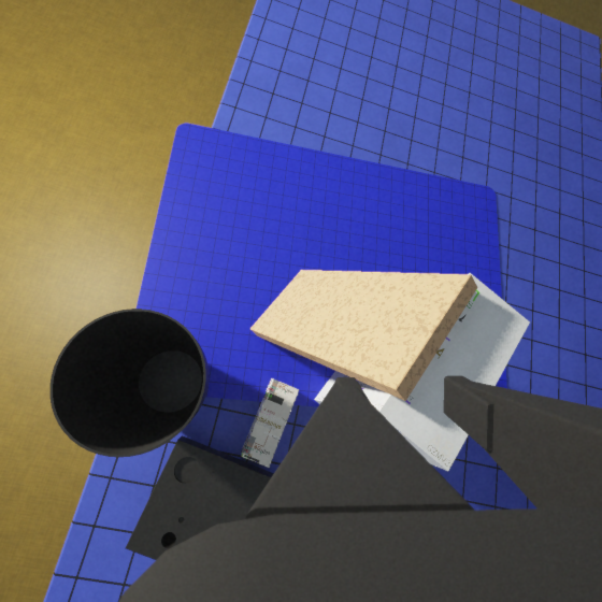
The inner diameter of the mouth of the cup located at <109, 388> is 8.5 centimeters.
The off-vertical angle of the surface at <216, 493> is 90 deg.
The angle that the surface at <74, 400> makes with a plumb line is 2 deg.
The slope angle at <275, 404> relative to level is 0 deg.
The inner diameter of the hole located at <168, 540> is 1.2 centimeters.
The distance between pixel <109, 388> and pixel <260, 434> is 13.5 centimeters.
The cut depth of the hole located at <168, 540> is 2.1 centimeters.
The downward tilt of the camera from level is 73 deg.
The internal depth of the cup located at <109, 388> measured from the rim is 12.8 centimeters.
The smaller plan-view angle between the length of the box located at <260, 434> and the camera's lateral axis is 68 deg.
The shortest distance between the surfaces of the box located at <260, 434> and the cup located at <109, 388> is 5.5 centimeters.
